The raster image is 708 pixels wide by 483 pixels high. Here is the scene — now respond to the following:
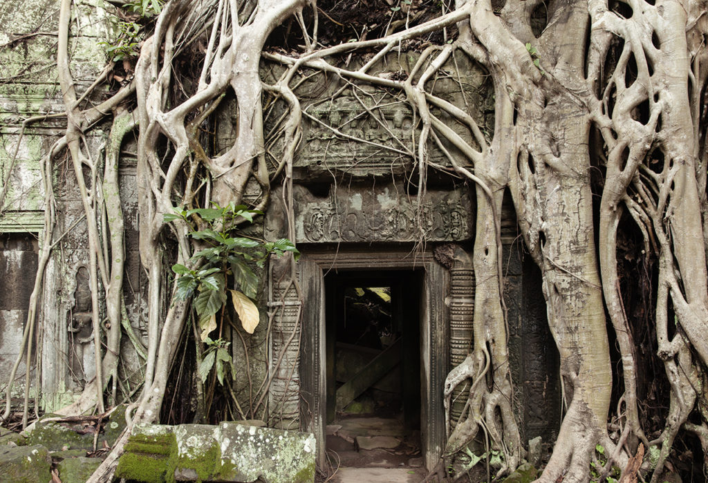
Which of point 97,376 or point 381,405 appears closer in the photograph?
point 97,376

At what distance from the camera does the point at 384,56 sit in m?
3.39

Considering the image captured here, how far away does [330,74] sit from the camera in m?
3.38

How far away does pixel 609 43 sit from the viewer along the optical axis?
3.05 metres

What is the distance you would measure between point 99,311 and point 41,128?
4.88ft

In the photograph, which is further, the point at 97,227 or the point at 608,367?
the point at 97,227

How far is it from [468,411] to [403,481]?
75cm

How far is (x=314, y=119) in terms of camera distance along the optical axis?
329cm

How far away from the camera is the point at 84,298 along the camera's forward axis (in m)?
3.49

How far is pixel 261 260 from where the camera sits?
10.0 feet

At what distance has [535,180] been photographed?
3104 millimetres

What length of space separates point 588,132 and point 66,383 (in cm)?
402

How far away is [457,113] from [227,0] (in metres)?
1.85

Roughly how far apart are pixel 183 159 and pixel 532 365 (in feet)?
8.97

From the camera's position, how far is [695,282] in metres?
2.70

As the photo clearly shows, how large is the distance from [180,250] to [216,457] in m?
1.36

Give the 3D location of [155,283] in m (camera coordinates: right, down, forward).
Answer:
(-1.34, 0.28, 3.21)

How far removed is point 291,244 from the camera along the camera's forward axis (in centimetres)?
301

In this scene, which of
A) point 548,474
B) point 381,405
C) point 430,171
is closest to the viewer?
point 548,474

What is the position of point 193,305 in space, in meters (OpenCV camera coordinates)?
(-1.06, 0.43, 3.16)

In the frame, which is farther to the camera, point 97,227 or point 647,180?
point 97,227

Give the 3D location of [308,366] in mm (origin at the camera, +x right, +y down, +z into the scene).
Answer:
(-328, 893, 3389)

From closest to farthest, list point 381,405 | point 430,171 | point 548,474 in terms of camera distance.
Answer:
point 548,474 < point 430,171 < point 381,405
